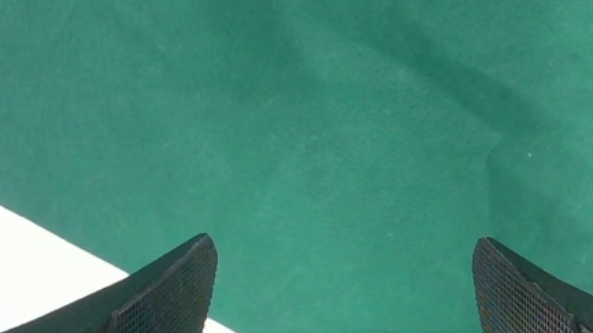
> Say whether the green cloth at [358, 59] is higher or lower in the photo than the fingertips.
higher
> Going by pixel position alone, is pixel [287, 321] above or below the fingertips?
below
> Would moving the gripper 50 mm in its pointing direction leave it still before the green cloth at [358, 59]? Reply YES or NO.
YES
